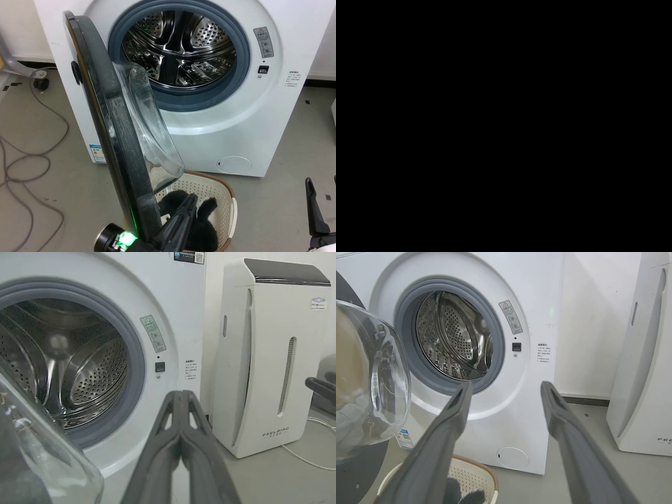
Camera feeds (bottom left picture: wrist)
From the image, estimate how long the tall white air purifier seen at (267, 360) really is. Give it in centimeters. I'd guess 74.5 centimeters.
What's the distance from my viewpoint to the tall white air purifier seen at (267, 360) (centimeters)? The depth is 85.6 centimeters.
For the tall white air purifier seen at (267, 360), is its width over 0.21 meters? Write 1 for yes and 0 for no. 1
